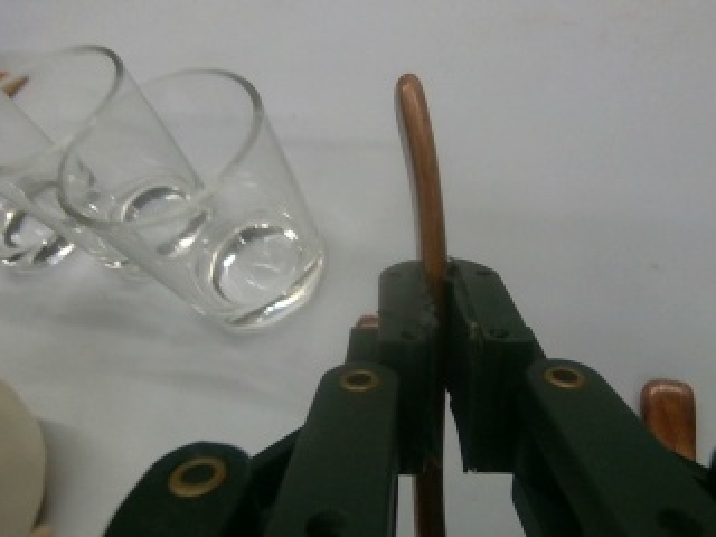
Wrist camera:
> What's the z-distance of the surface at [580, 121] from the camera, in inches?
9 inches
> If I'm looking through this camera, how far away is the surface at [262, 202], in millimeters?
166 millimeters
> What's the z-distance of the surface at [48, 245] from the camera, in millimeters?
271 millimeters
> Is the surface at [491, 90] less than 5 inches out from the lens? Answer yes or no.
No
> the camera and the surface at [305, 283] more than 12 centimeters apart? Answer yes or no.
Yes
